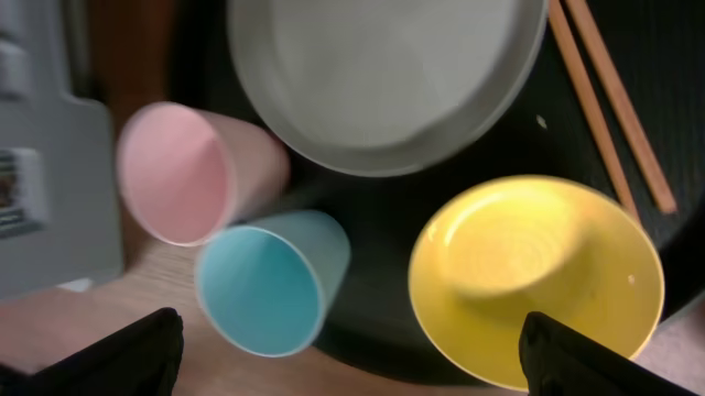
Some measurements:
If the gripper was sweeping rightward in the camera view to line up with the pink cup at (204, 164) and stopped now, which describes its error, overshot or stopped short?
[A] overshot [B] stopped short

A

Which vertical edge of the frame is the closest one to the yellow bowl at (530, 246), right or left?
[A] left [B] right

B

